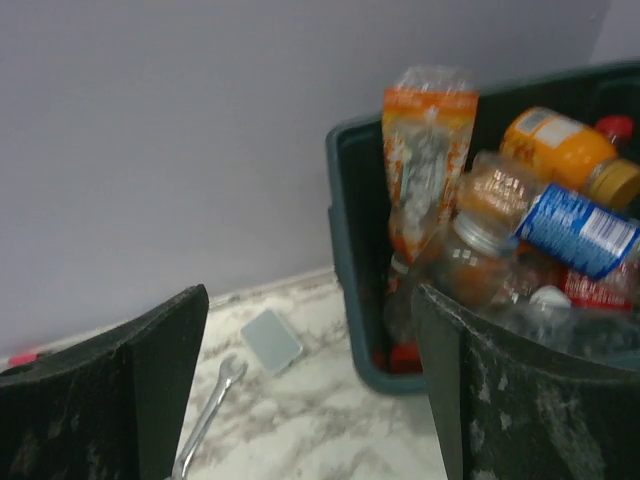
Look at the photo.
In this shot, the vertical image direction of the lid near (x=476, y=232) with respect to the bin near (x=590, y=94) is down.
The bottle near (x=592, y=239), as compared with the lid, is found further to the right in the image.
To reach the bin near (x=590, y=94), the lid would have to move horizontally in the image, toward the right.
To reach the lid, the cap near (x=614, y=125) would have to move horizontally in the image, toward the left.
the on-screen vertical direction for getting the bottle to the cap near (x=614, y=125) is up
